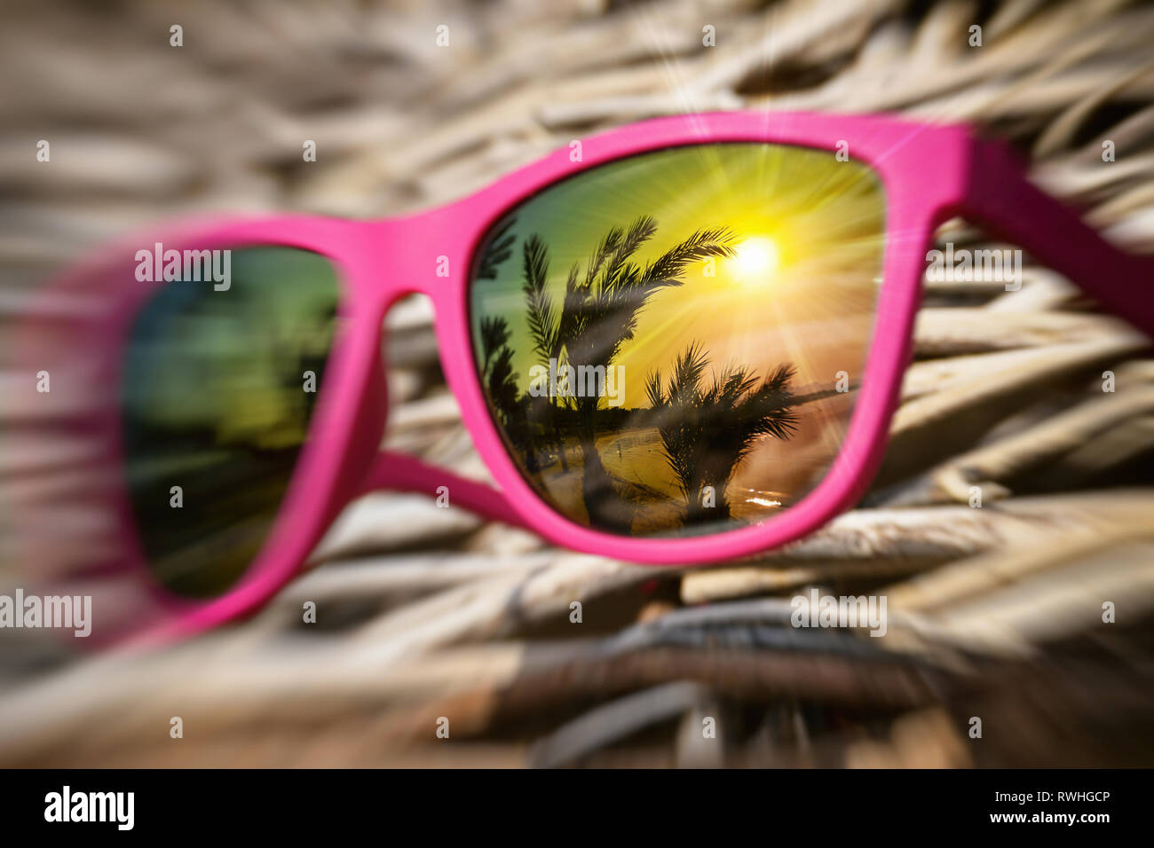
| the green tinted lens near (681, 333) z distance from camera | 7.8 cm |
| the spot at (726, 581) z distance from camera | 8.2 cm |
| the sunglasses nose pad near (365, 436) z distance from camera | 9.1 cm |
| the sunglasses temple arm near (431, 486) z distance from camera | 9.5 cm |
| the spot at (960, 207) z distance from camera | 6.9 cm |
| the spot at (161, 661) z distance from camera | 8.3 cm |
